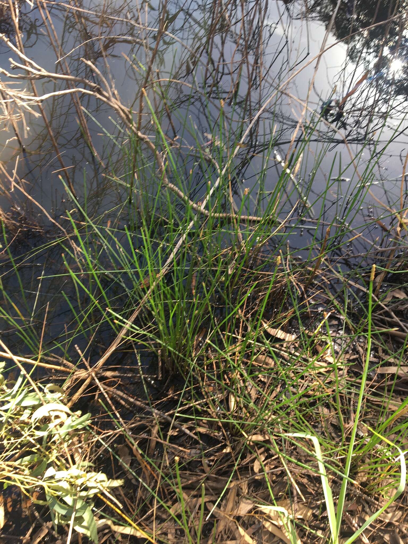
<question>For this image, determine the depth of the dry brown stick seen at (152, 411). Round it.</question>
<answer>Roughly 83 cm from the viewpoint.</answer>
<question>3 cm of clearance, enough for the brown dry leaf seen at (120, 528)? Reply YES or NO.</question>
<answer>YES</answer>
